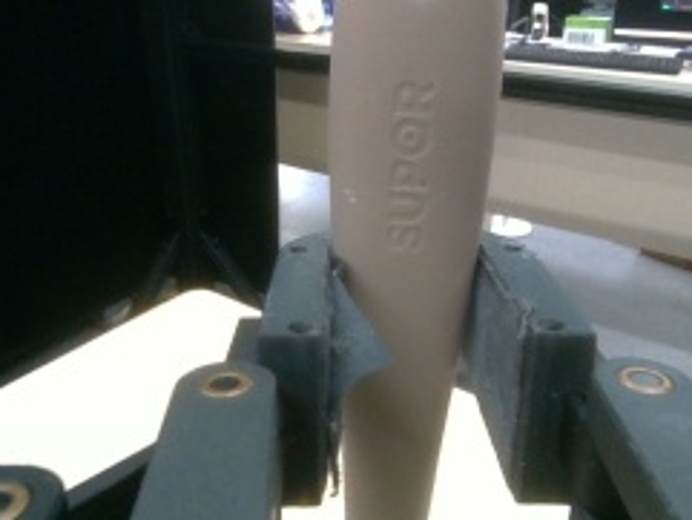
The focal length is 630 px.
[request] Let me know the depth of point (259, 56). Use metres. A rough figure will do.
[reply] The distance from the camera to point (259, 56) is 1.34 m.
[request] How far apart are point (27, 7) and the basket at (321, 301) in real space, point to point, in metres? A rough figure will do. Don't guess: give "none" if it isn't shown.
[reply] none
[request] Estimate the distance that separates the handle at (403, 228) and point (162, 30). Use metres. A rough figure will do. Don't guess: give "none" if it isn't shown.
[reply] As the crow flies, the handle at (403, 228) to point (162, 30) is 1.44 m.
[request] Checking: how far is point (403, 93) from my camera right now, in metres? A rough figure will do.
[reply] In camera coordinates, point (403, 93) has a depth of 0.08 m.
